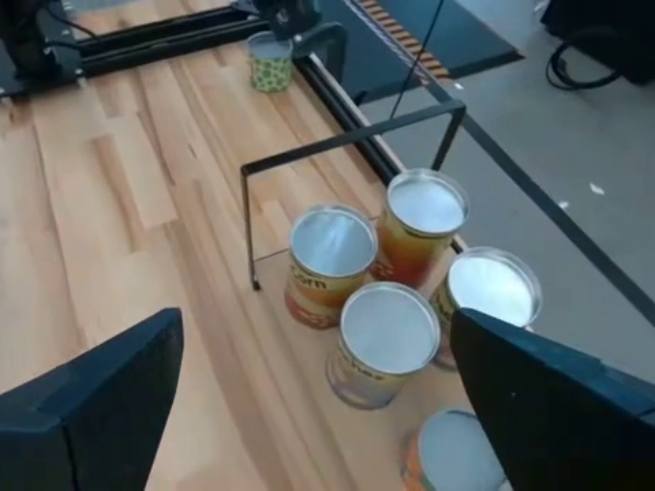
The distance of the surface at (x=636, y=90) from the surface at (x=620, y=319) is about 1.2 m.
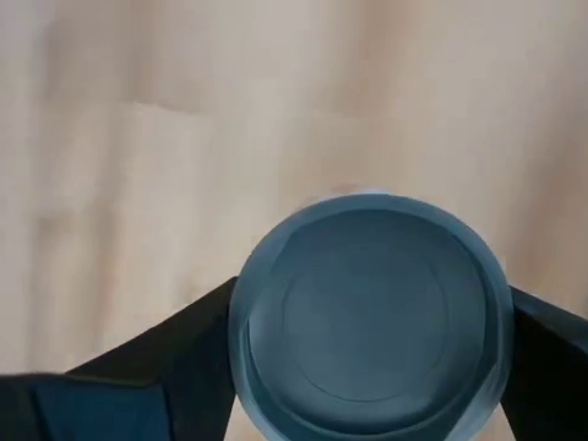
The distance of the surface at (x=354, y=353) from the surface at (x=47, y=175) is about 0.2 m.
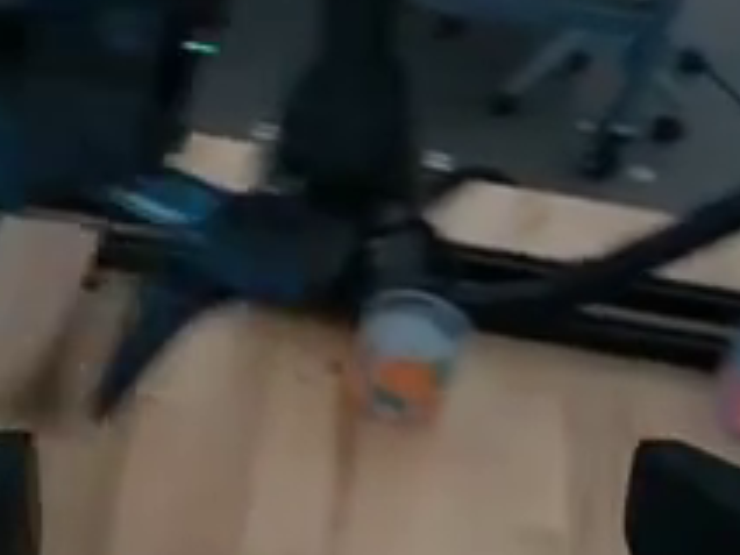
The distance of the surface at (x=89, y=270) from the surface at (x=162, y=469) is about 0.2 m.
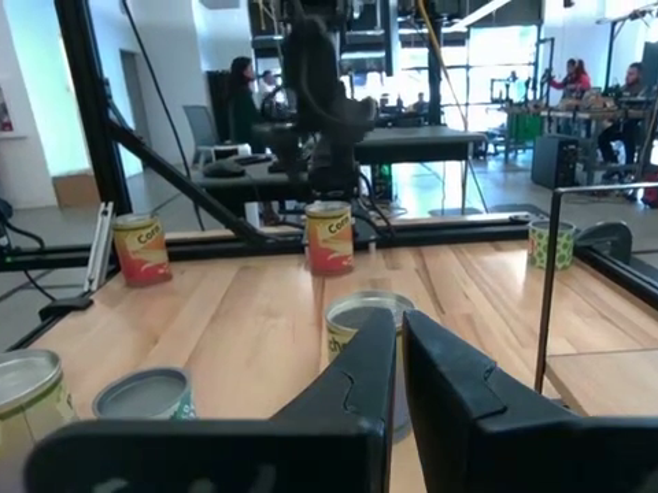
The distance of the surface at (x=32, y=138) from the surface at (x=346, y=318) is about 5.3 m.
